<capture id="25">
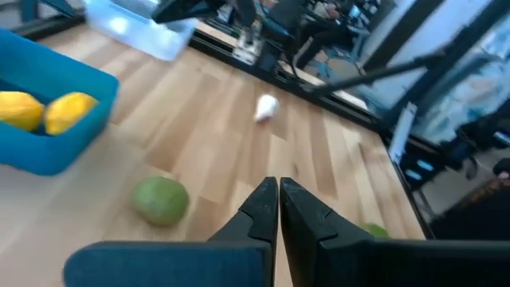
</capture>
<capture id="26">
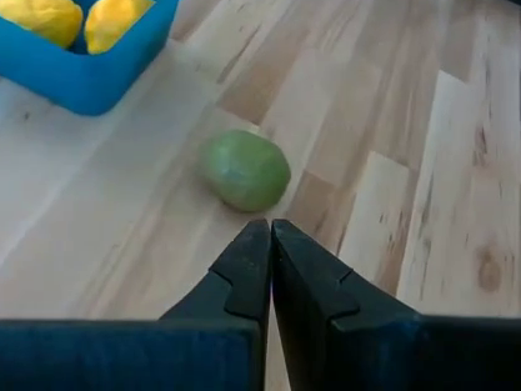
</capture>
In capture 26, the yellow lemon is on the left.
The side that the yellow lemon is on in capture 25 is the left.
